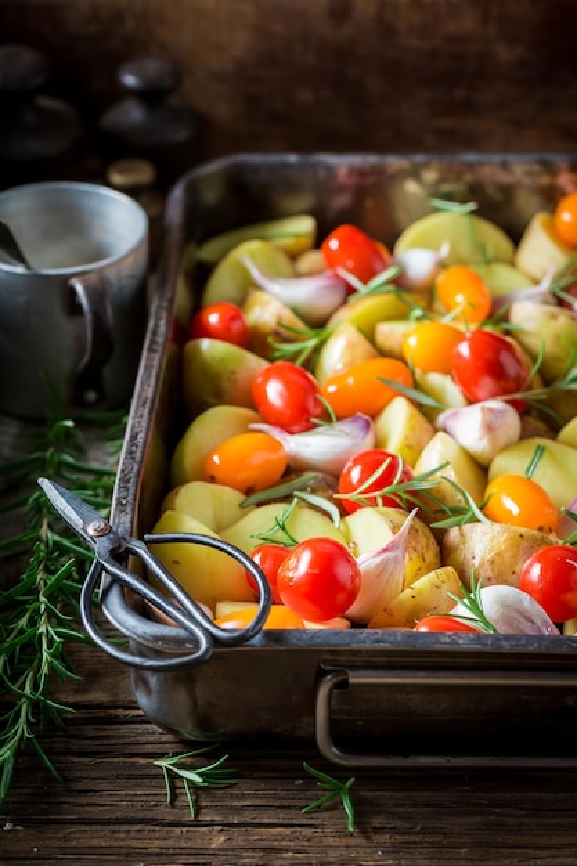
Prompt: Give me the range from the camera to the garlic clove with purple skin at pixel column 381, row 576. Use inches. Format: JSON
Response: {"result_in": 22.8}

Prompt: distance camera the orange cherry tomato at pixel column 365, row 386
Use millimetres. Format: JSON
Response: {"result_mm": 666}

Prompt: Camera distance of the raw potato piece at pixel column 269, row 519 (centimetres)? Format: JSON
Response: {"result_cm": 61.8}

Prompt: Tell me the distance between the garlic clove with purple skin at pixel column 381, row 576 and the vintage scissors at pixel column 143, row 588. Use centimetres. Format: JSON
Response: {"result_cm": 8.7}

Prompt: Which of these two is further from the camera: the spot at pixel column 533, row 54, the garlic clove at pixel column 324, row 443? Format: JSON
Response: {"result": "spot at pixel column 533, row 54"}

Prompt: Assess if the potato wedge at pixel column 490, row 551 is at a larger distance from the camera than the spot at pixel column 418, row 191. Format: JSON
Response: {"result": false}

